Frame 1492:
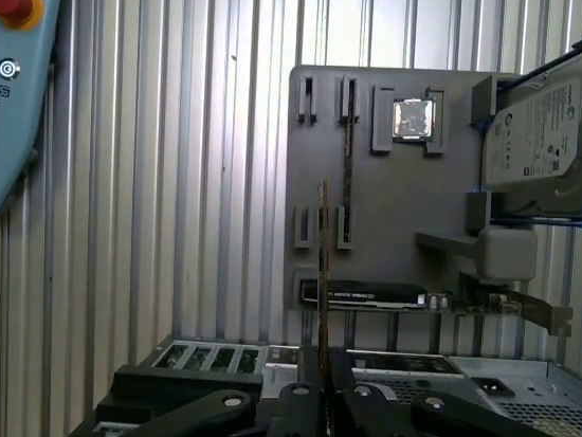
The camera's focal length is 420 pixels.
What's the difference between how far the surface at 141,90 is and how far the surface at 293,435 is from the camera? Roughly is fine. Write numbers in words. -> Twenty-eight centimetres
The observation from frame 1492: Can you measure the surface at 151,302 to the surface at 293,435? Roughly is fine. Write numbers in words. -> Thirty-one centimetres
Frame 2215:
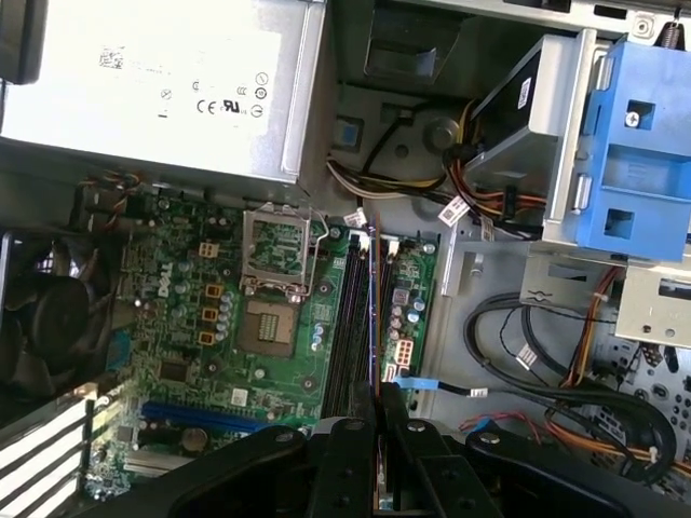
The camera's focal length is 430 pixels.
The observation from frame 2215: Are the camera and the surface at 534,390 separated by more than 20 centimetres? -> Yes
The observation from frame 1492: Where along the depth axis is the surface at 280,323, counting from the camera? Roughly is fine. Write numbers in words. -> Thirty-eight centimetres
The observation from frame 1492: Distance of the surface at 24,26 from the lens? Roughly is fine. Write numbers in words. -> Thirty-three centimetres
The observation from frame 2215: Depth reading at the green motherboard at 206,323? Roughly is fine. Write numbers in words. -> Thirty-three centimetres
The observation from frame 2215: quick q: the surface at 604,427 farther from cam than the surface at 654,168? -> Yes
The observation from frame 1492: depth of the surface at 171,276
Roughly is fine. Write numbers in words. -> Thirty-eight centimetres
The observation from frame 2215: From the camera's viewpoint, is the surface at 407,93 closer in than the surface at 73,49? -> No
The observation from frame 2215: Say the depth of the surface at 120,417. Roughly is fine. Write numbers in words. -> Thirty-three centimetres
